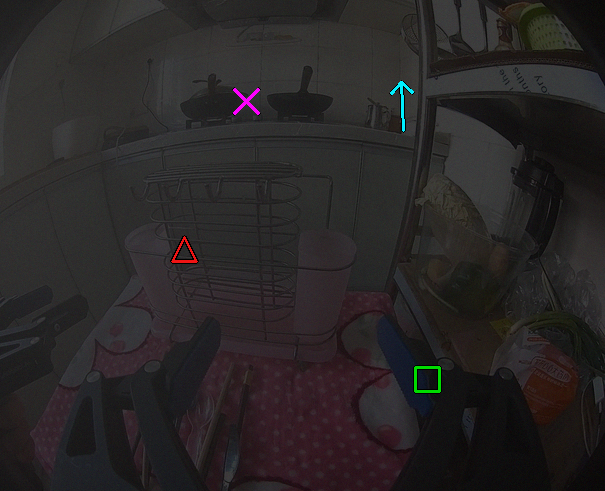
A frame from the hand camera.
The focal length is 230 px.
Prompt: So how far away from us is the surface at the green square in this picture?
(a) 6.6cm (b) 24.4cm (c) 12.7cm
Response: a

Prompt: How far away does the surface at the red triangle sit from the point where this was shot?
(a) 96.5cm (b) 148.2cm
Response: a

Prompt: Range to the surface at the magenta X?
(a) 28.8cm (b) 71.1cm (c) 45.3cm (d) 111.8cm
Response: d

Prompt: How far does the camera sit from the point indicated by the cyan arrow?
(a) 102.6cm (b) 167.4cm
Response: a

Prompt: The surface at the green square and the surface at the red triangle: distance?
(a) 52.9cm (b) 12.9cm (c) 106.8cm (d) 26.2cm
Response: c

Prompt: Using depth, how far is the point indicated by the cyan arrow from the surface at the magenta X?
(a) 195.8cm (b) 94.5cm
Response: b

